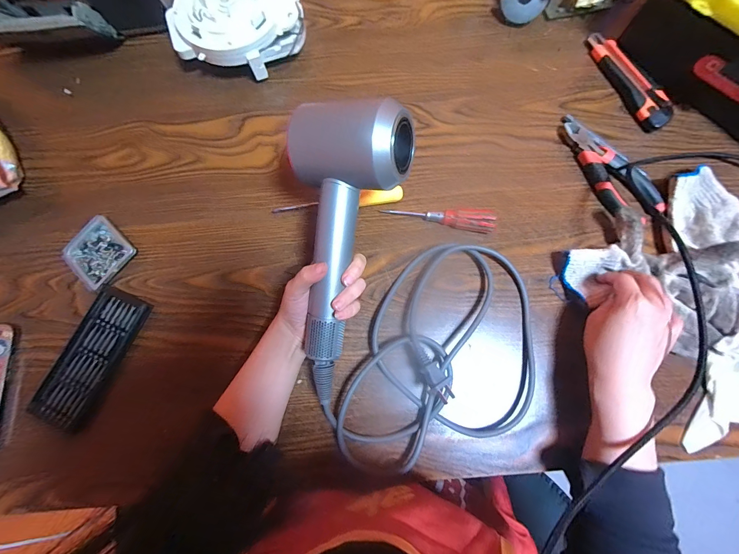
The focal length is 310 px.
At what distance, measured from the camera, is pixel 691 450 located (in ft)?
1.096

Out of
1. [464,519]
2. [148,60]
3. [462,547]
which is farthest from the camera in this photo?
[148,60]

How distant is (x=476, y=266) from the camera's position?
386 millimetres

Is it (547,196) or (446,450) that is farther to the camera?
(547,196)

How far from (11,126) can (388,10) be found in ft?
1.819

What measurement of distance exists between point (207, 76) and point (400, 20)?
28.7 centimetres

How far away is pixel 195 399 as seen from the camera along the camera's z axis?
0.375 meters

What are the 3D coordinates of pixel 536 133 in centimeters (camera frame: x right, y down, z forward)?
(22.3, -19.0, 41.8)

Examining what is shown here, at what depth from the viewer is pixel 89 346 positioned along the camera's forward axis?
0.366m

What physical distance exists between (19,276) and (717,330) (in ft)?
2.761

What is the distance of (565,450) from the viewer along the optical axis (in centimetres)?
33.6

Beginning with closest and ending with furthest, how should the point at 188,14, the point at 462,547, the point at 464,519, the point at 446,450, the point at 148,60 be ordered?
the point at 462,547 < the point at 464,519 < the point at 446,450 < the point at 188,14 < the point at 148,60

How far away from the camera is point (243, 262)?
0.399 metres

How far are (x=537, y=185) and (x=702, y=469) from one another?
1733 millimetres

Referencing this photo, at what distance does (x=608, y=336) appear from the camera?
0.312 meters

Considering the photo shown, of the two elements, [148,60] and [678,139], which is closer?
[678,139]

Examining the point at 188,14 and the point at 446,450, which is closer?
the point at 446,450

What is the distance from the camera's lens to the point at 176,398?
0.371 m

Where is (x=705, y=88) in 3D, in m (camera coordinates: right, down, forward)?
(0.429, -0.241, 0.402)

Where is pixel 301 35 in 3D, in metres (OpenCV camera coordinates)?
(-0.091, -0.323, 0.421)

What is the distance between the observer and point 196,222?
40.8 cm

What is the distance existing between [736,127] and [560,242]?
0.929ft

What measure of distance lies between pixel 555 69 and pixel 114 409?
720mm
